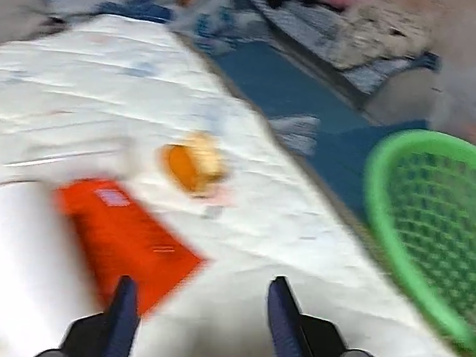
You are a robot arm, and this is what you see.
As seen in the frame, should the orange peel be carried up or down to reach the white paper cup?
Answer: down
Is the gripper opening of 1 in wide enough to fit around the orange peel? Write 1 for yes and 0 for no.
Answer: 0
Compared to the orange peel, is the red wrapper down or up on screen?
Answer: down
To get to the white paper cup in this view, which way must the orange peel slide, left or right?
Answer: left
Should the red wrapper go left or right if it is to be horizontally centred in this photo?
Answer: right
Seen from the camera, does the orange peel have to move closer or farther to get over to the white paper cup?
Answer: closer
